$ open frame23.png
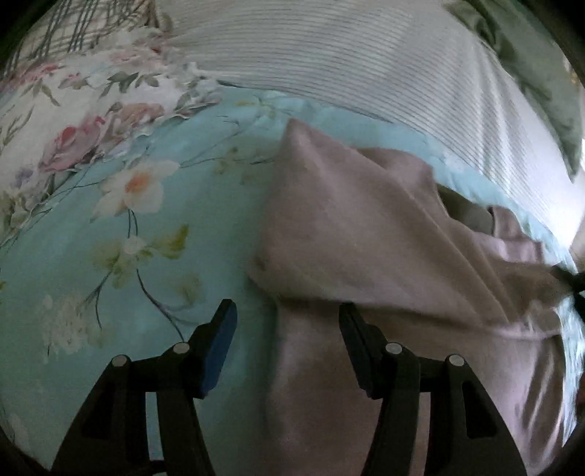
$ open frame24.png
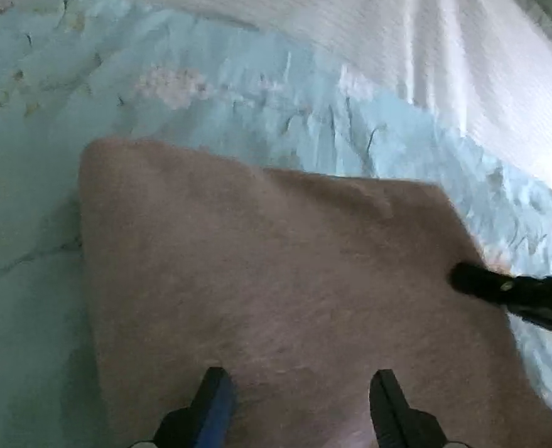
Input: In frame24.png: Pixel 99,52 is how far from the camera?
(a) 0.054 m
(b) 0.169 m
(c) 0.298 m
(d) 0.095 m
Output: (c)
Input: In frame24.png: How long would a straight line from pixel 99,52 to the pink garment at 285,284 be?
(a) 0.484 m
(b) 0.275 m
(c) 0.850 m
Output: (b)
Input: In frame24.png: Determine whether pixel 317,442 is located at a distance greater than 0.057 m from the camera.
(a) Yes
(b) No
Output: (a)
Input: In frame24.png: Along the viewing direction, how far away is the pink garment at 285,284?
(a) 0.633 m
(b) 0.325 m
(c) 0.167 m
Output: (c)
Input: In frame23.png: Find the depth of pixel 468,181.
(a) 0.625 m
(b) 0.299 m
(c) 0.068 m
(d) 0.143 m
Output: (b)
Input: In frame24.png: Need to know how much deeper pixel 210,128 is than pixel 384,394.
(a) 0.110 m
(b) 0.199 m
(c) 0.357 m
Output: (b)
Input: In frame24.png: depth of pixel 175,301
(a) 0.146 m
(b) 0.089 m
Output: (a)
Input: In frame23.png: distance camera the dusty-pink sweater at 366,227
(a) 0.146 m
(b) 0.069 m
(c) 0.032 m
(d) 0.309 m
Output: (a)
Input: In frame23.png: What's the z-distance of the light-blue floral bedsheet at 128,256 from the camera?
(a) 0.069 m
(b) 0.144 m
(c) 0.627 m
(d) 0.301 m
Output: (b)
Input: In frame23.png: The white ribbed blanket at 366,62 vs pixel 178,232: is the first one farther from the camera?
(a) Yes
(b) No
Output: (a)
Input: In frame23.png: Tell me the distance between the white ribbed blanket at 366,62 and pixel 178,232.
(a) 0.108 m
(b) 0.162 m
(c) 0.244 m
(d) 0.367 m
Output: (d)
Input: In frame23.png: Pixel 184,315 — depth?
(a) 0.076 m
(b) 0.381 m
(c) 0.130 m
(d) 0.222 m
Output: (c)
